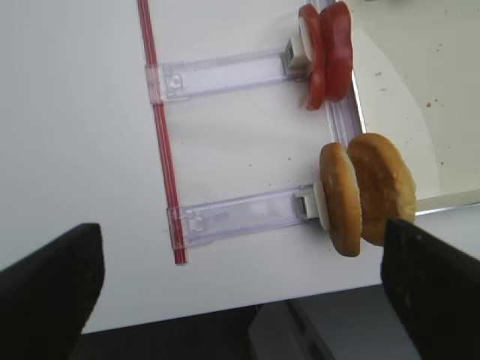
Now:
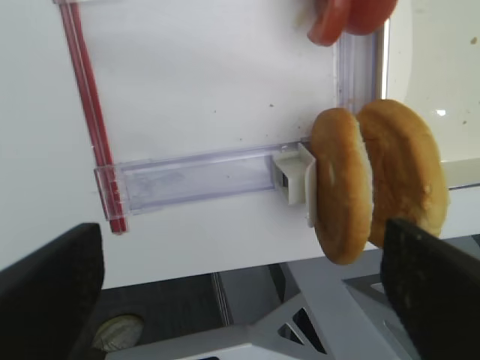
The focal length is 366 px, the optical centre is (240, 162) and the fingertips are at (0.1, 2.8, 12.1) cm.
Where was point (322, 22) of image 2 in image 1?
[310, 92]
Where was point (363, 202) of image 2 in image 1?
[350, 184]
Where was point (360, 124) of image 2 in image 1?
[349, 154]
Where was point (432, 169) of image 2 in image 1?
[395, 161]
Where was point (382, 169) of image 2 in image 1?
[368, 177]
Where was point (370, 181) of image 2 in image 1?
[354, 173]
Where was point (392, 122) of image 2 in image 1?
[365, 141]
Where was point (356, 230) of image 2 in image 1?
[349, 207]
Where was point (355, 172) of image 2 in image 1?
[341, 167]
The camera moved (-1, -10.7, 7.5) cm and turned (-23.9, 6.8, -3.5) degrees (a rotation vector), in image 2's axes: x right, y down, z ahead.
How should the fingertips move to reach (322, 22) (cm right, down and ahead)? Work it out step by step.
Same point in image 1: (310, 92)
Lens distortion: small
With the camera's turn undone = (310, 92) rotated by (23.9, -6.8, 3.5) degrees = (284, -84)
Shift in y = -84 - 22 = -106 px
Pixels from centre = -84 - 162 = -246 px
Depth = (focal length × move down - pixels from centre × move ahead) / shift = (366 × (-10.7) - (-246) × 7.5) / (-106) = (-3916.2 - (-1845)) / (-106) = -2071.2 / (-106) = 19.5 cm
Right of the camera = (x - centre x) × depth / focal length = (322 - 240) × 19.5 / 366 = 4.4 cm
Down from the camera = (y - centre y) × depth / focal length = (22 - 162) × 19.5 / 366 = -7.5 cm
From the fingertips = (right, down, depth) - fingertips = (4.4, -7.5, 19.5) - (0.1, 2.8, 12.1) = (4.3, -10.3, 7.4) cm
Between the fingers? no
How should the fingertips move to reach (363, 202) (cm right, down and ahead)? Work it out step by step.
Same point in image 1: (350, 184)
Lens distortion: small
With the camera's turn undone = (350, 184) rotated by (23.9, -6.8, 3.5) degrees = (312, 33)
Shift in y = 33 - 202 = -169 px
Pixels from centre = 33 - 162 = -129 px
Depth = (focal length × move down - pixels from centre × move ahead) / shift = (366 × (-10.7) - (-129) × 7.5) / (-169) = (-3916.2 - (-967.5)) / (-169) = -2948.7 / (-169) = 17.4 cm
Right of the camera = (x - centre x) × depth / focal length = (363 - 240) × 17.4 / 366 = 5.8 cm
Down from the camera = (y - centre y) × depth / focal length = (202 - 162) × 17.4 / 366 = 1.9 cm
From the fingertips = (right, down, depth) - fingertips = (5.8, 1.9, 17.4) - (0.1, 2.8, 12.1) = (5.7, -0.9, 5.3) cm
Between the fingers? no
